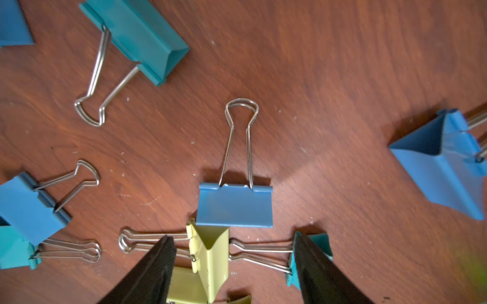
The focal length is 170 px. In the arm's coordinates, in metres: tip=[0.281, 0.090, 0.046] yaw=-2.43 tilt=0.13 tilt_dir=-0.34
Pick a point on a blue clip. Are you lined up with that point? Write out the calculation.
Blue clip: pixel (230, 205)
Going straight down, the gripper lands at: (239, 222)
Offset right in the picture ~ -0.006 m
Offset up in the picture ~ 0.007 m
Picture right, in the arm's axes = (cos(yaw), sin(yaw)) = (cos(-2.43), sin(-2.43)) = (-0.757, -0.653)
Picture up, in the arm's axes = (-sin(yaw), cos(yaw)) = (0.653, -0.757)
Move = offset right * picture right + offset up * picture up = -0.006 * (-0.757, -0.653) + 0.007 * (0.653, -0.757) = (0.009, -0.001) m
New position = tip + move = (0.281, 0.090) + (0.009, -0.001) = (0.290, 0.089) m
Distance to move = sqrt(0.009**2 + (-0.001)**2) = 0.009 m
Lined up (within 0.02 m)? 0.009 < 0.02, so yes
